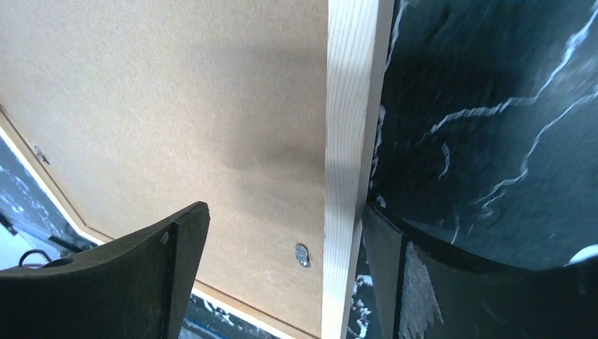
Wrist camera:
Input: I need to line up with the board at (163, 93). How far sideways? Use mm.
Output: Left 66 millimeters.
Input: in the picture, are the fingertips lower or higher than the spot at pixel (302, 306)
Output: Higher.
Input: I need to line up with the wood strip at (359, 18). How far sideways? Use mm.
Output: Right 26 millimeters.
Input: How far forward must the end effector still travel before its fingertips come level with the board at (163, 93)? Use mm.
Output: 59 millimeters.
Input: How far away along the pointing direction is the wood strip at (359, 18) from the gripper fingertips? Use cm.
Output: 1.1 centimeters.
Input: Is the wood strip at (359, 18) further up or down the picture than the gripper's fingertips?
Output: Up.
